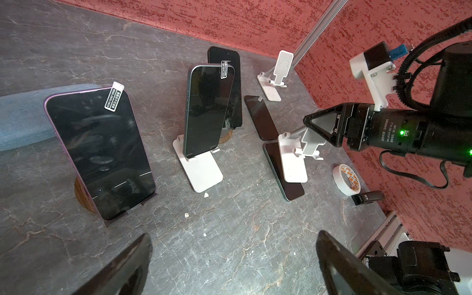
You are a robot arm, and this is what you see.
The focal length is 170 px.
Measure longest side of the dark phone at (97,133). (Unit: centimetres) Use a full sentence.
=> Measured along its longest side, the dark phone at (97,133) is about 14.3cm.
Which is the far one, the white stand at (200,167) or the dark phone at (97,133)? Use a full sentence.
=> Seen from the camera, of the white stand at (200,167) and the dark phone at (97,133) the further one is the white stand.
